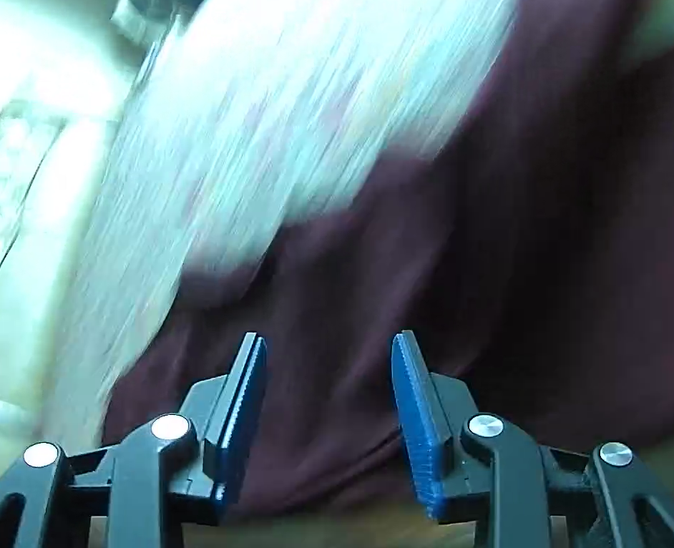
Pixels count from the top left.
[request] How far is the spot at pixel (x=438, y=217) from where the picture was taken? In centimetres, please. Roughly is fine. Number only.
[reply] 23
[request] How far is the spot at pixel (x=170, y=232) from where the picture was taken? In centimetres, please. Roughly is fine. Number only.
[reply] 53
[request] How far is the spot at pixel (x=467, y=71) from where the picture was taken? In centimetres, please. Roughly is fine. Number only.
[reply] 26
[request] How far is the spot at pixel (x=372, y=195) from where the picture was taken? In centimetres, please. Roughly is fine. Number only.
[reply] 28
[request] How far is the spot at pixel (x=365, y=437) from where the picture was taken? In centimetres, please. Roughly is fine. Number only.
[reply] 22
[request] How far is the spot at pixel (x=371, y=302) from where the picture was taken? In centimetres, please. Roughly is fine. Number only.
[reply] 25
